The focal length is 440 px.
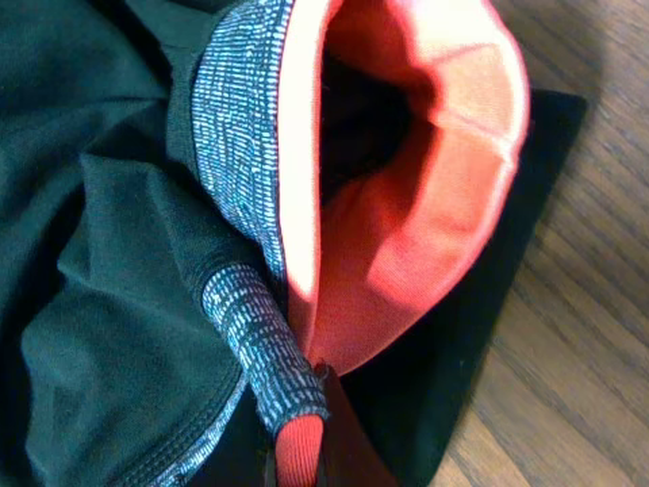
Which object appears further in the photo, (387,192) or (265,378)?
(387,192)

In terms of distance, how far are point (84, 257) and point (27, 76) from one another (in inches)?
2.65

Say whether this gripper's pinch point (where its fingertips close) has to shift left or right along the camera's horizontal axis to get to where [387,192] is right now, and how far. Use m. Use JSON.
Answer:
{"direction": "right", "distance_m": 0.026}

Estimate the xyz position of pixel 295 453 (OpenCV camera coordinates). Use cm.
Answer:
(-0.5, 3.4, 7.0)

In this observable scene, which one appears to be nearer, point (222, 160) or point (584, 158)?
point (222, 160)

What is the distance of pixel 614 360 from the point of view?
0.449ft

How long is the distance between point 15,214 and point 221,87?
0.334 ft

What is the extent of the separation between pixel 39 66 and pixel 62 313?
0.087 metres

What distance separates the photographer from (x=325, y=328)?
0.122 meters

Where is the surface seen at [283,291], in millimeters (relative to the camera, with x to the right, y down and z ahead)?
(-9, 10, 90)

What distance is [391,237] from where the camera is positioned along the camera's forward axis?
0.128 metres

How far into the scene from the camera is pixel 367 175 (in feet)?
0.454

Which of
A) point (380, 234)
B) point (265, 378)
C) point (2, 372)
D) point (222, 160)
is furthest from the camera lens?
point (2, 372)

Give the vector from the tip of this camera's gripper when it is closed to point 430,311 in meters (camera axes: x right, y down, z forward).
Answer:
(0.041, -0.013, 0.049)

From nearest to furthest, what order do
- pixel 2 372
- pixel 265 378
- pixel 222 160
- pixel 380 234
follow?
1. pixel 265 378
2. pixel 222 160
3. pixel 380 234
4. pixel 2 372

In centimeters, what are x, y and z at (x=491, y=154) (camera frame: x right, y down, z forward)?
(4.3, -2.3, 11.7)

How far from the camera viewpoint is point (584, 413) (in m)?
0.139

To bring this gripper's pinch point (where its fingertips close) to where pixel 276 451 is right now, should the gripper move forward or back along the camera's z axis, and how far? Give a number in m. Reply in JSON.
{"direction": "back", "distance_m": 0.025}

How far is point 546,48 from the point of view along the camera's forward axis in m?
0.137

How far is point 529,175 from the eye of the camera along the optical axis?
0.138m

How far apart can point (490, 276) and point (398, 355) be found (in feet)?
0.126

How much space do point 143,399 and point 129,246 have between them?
0.050 meters

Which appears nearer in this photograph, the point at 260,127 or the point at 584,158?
the point at 260,127

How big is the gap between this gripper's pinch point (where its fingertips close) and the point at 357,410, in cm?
6.1

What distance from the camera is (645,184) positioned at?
134 mm

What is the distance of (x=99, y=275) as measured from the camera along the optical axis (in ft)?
0.460
